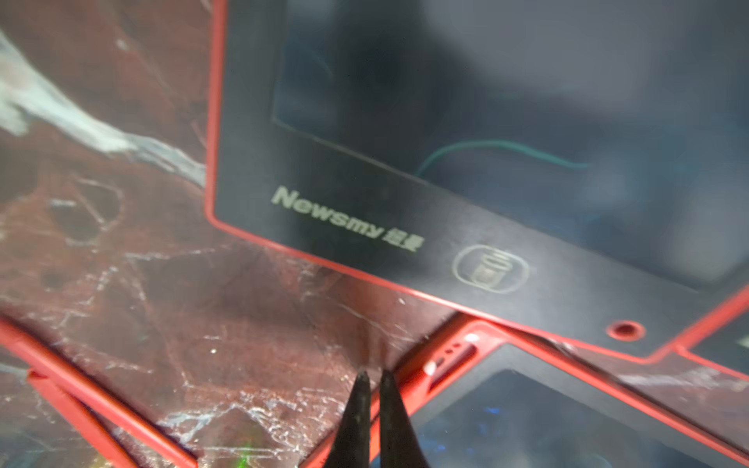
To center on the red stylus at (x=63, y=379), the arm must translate left.
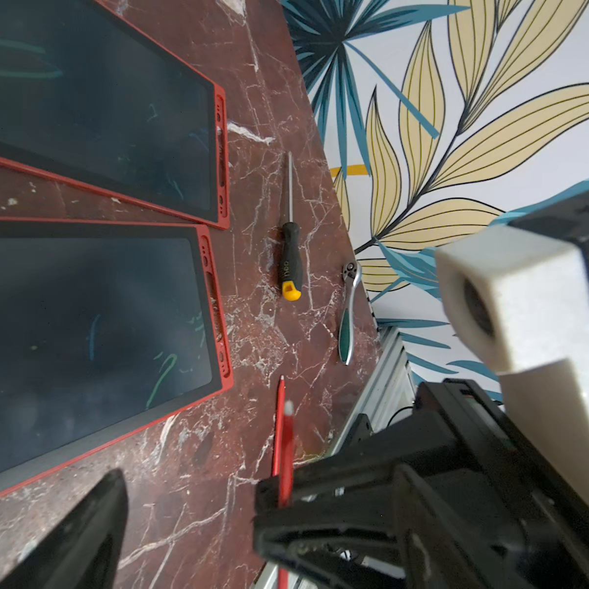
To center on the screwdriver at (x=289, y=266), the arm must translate right.
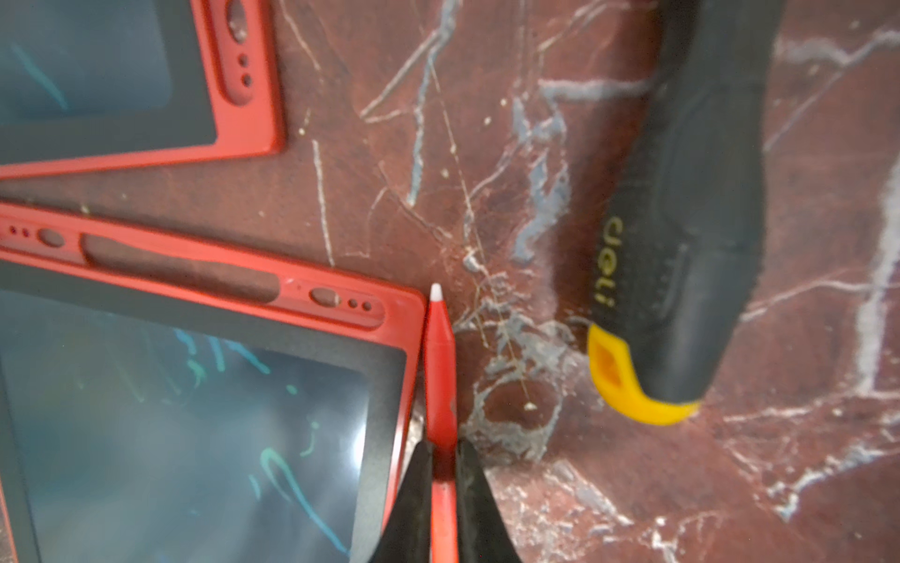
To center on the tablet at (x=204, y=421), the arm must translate left.
